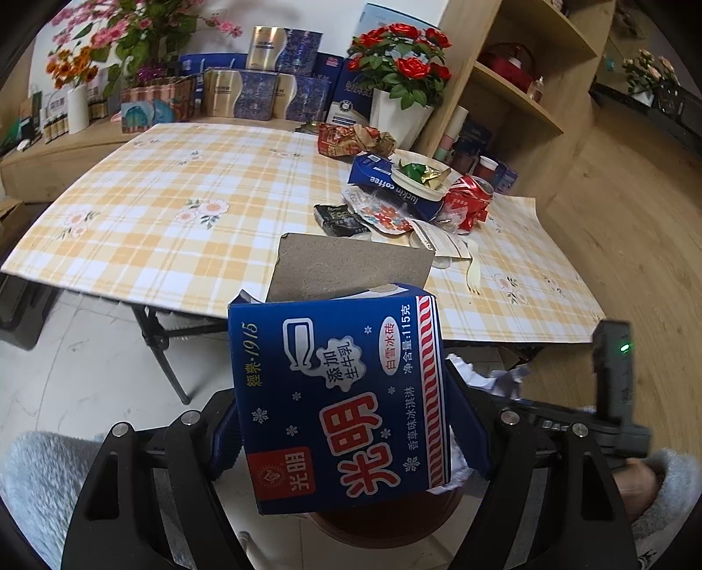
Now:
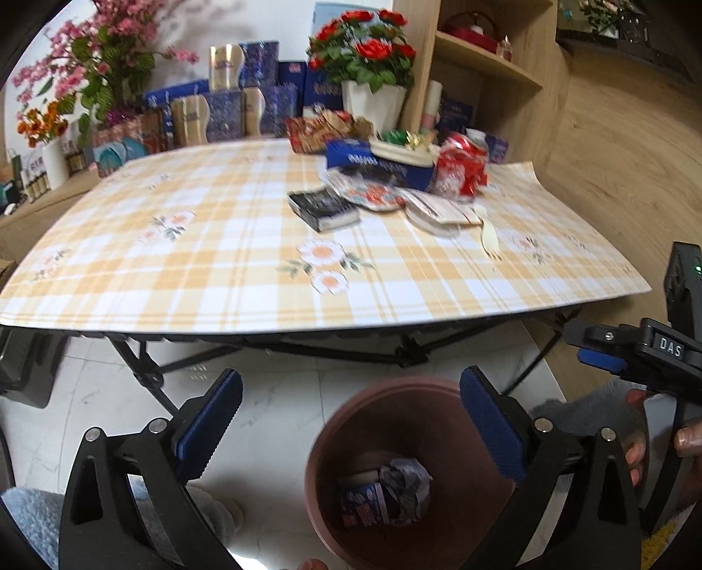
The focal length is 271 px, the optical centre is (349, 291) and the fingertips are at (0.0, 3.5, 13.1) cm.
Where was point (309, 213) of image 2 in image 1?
[331, 227]
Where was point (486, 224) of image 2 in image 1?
[474, 261]
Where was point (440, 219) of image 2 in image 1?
[436, 252]
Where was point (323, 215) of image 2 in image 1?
[342, 232]
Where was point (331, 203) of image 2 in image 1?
[350, 222]
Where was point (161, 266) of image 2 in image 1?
[200, 252]
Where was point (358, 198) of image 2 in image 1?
[372, 219]
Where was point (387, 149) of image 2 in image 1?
[405, 180]
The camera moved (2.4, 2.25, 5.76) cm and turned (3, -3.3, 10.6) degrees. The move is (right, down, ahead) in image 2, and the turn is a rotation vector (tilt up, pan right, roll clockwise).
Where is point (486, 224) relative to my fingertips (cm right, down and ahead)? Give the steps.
Same point in image 1: (474, 261)
Lens distortion: too large to triangulate
Depth by eye ≈ 29.1 cm
Right of the camera ≈ 16.6 cm
Down from the camera ≈ -8.1 cm
From the fingertips = (right, down, depth) − fingertips = (16.6, -8.1, 29.1) − (0.0, 3.5, 13.1) = (16.6, -11.6, 16.0) cm
Between the fingers? no
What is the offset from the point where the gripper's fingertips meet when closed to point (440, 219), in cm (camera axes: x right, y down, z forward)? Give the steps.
Same point in image 1: (436, 252)
Lens distortion: too large to triangulate
Depth by eye ≈ 26.1 cm
Right of the camera ≈ 9.4 cm
Down from the camera ≈ -7.5 cm
From the fingertips = (right, down, depth) − fingertips = (9.4, -7.5, 26.1) − (0.0, 3.5, 13.1) = (9.4, -11.0, 13.0) cm
Between the fingers? no
